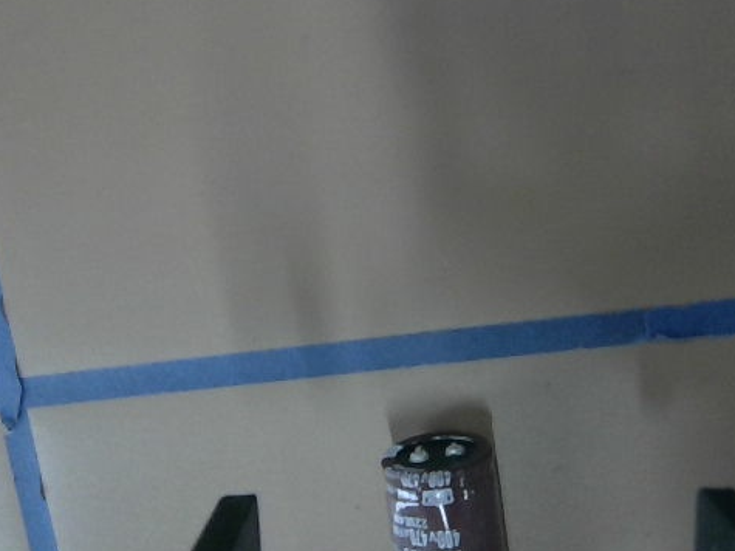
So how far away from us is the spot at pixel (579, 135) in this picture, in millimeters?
Approximately 187 mm

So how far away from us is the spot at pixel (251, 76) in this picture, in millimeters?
Approximately 204 mm

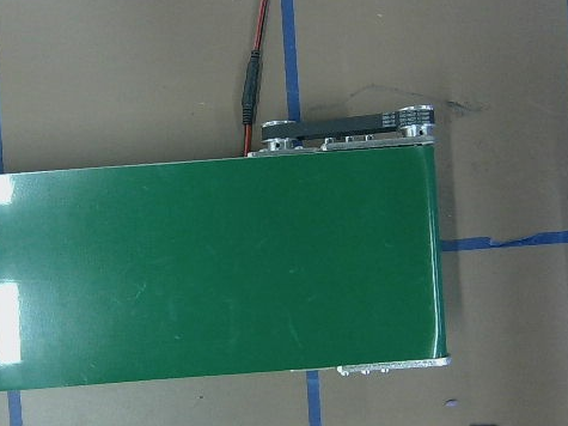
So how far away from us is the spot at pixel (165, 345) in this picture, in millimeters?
Approximately 382 mm

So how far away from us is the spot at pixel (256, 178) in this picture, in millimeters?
Approximately 388 mm

